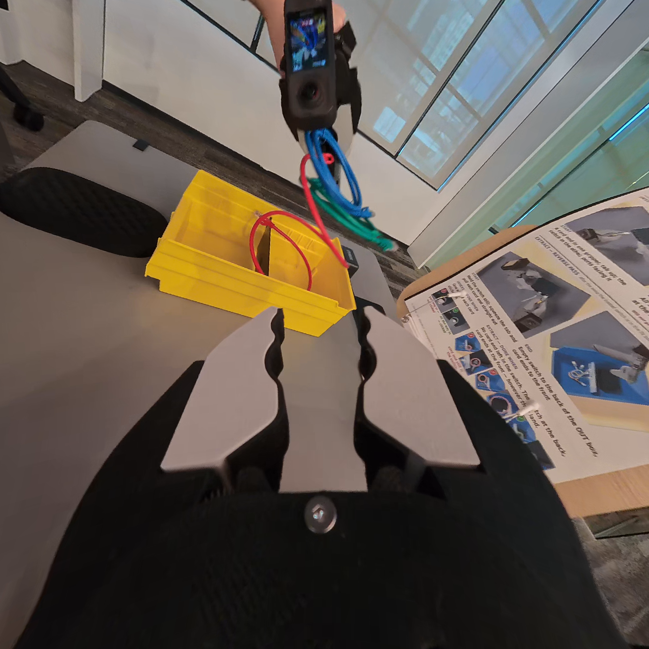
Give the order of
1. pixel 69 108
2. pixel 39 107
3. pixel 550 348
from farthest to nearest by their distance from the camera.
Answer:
pixel 69 108, pixel 39 107, pixel 550 348

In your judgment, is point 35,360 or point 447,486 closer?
point 447,486

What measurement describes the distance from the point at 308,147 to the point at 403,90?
2967mm

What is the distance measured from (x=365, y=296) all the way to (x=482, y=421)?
0.643 meters

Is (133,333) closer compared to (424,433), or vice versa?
(424,433)

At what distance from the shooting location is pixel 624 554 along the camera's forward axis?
1.941 meters

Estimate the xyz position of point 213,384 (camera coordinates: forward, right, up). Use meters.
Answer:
(0.084, -0.034, -0.018)

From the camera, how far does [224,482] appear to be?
0.064 m

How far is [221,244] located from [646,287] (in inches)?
23.46

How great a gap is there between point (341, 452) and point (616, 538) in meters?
3.054

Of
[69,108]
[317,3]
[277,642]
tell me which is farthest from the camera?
[69,108]

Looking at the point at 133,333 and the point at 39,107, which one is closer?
the point at 133,333

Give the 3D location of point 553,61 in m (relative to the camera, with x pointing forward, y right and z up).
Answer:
(2.380, 1.999, 2.300)

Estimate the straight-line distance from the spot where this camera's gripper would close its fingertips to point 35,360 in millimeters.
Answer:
310

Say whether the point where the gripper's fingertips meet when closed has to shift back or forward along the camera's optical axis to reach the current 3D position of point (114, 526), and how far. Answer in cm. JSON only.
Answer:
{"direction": "back", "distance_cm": 9.3}

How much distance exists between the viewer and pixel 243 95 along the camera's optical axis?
2.234 metres

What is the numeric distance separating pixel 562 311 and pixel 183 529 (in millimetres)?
413

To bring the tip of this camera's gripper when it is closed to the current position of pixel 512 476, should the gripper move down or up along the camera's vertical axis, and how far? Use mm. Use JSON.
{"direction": "down", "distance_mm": 40}

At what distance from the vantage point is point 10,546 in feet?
0.639

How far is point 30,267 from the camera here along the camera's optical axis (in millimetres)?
317

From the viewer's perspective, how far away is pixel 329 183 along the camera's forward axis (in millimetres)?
309

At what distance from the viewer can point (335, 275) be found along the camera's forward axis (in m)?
0.528

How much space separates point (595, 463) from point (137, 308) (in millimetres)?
530

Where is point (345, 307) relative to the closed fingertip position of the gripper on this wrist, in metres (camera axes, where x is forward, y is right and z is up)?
(0.313, 0.038, 0.021)

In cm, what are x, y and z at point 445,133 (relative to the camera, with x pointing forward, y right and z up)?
(276.9, 122.6, 194.1)

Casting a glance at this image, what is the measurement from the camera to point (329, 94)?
0.816ft

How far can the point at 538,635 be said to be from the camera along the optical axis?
0.124 ft
